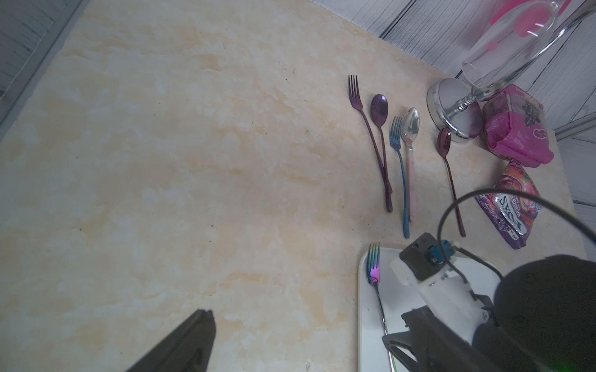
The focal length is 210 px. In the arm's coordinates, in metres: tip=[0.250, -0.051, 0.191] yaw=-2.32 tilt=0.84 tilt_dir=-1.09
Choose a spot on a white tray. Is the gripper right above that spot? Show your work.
White tray: at (373, 358)
Going straight down, the gripper lands at: (252, 281)
Error right in the picture ≈ 0.159 m
Error up in the picture ≈ -0.092 m
Picture right, in the arm's axes = (cos(yaw), sin(yaw)) = (cos(-2.32), sin(-2.32)) = (-0.681, -0.732)
Picture up, in the arm's axes = (-sin(yaw), cos(yaw)) = (0.732, -0.681)
Move = error right · picture right + error up · picture up = 0.159 · (-0.681, -0.732) + (-0.092) · (0.732, -0.681) = (-0.176, -0.054) m
Goal = tip + move = (0.250, -0.051) + (-0.176, -0.054) = (0.074, -0.105) m
Length of the move = √((-0.176)² + (-0.054)²) = 0.184 m
Lined up (within 0.02 m)? 0.184 ≥ 0.02, so no
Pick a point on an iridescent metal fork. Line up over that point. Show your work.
Iridescent metal fork: at (396, 127)
Going straight down, the gripper lands at: (252, 281)
Error right in the picture ≈ 0.249 m
Error up in the picture ≈ 0.245 m
Picture right, in the arm's axes = (cos(yaw), sin(yaw)) = (cos(-2.32), sin(-2.32)) = (-0.681, -0.732)
Picture up, in the arm's axes = (-sin(yaw), cos(yaw)) = (0.732, -0.681)
Move = error right · picture right + error up · picture up = 0.249 · (-0.681, -0.732) + 0.245 · (0.732, -0.681) = (0.010, -0.349) m
Goal = tip + move = (0.250, -0.051) + (0.010, -0.349) = (0.260, -0.400) m
Length of the move = √(0.010² + (-0.349)²) = 0.349 m
Lined up to begin with (within 0.02 m)? 0.349 ≥ 0.02, so no
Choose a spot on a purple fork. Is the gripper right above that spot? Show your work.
Purple fork: at (352, 79)
Going straight down, the gripper lands at: (252, 281)
Error right in the picture ≈ 0.158 m
Error up in the picture ≈ 0.318 m
Picture right, in the arm's axes = (cos(yaw), sin(yaw)) = (cos(-2.32), sin(-2.32)) = (-0.681, -0.732)
Picture up, in the arm's axes = (-sin(yaw), cos(yaw)) = (0.732, -0.681)
Move = error right · picture right + error up · picture up = 0.158 · (-0.681, -0.732) + 0.318 · (0.732, -0.681) = (0.125, -0.332) m
Goal = tip + move = (0.250, -0.051) + (0.125, -0.332) = (0.375, -0.383) m
Length of the move = √(0.125² + (-0.332)²) = 0.355 m
Lined up (within 0.02 m)? 0.355 ≥ 0.02, so no
